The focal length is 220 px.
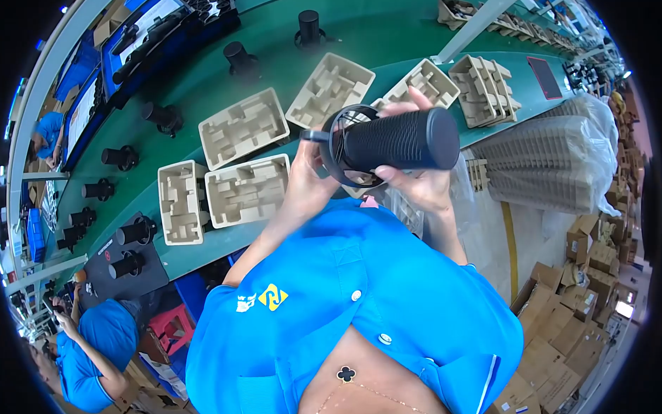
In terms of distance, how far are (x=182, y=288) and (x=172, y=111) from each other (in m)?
1.045

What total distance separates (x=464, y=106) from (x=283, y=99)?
0.635m

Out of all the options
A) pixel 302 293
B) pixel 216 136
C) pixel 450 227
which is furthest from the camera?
pixel 216 136

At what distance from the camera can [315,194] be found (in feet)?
0.916

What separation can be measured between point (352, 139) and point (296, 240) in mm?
131

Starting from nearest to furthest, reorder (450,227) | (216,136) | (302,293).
(302,293) → (450,227) → (216,136)

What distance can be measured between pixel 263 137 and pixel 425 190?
1.320ft

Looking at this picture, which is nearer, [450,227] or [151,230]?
[450,227]

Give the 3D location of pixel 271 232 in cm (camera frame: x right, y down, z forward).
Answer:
(-8.4, 3.6, 29.7)

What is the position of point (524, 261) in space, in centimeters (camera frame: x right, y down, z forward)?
(188.9, 51.1, 142.0)

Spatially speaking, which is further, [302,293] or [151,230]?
[151,230]

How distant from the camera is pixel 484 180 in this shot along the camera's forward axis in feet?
4.177

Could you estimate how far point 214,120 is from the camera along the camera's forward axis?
0.471 metres

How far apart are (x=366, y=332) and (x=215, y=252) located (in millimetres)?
608

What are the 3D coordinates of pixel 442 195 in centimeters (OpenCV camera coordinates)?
(12.5, -1.3, 22.0)

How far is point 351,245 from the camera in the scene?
222mm

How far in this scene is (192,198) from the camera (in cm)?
48.1

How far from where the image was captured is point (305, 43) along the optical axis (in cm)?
51.5

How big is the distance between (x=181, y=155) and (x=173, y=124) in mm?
108

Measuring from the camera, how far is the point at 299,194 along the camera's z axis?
276 millimetres

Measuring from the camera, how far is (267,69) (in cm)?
64.3

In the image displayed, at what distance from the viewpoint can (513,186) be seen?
3.575ft
